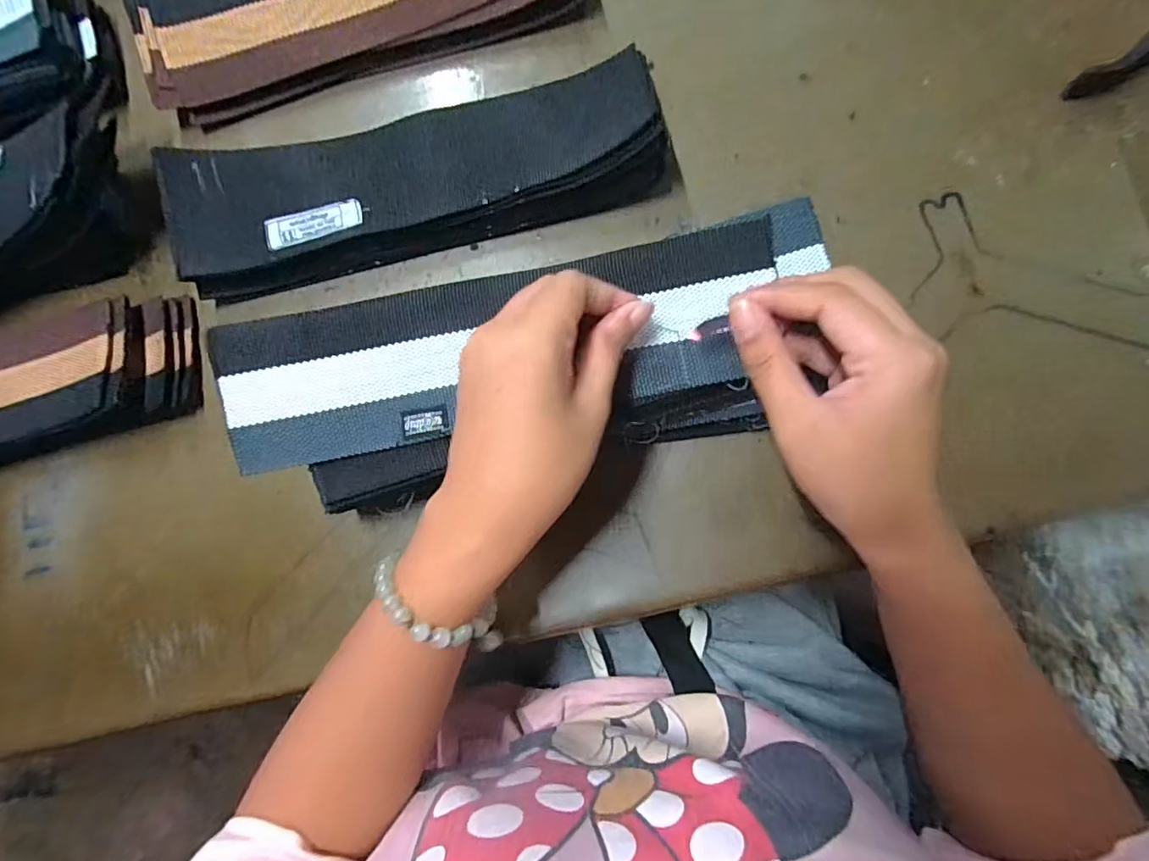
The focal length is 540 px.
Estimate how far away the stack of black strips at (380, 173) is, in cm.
33.5
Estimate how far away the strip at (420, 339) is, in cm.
27.0
